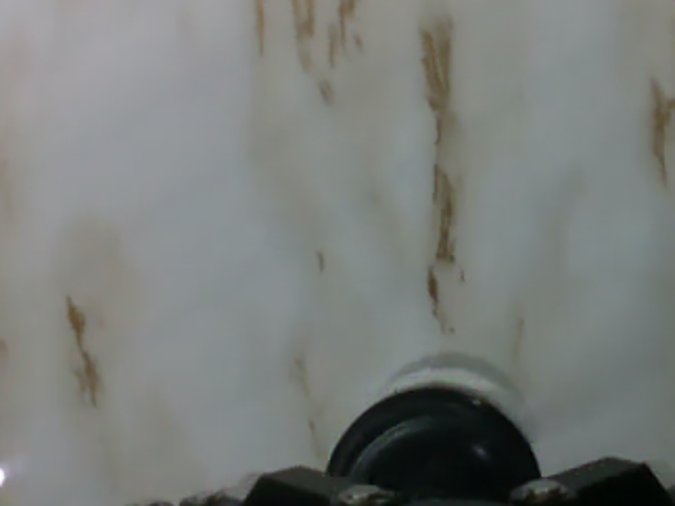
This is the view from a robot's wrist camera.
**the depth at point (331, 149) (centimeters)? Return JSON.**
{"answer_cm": 39.4}

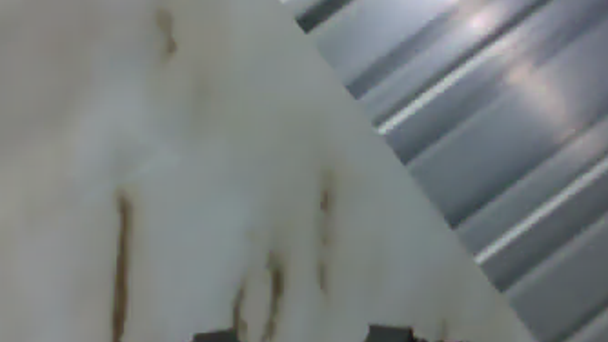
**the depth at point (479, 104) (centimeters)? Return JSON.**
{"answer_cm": 40.3}

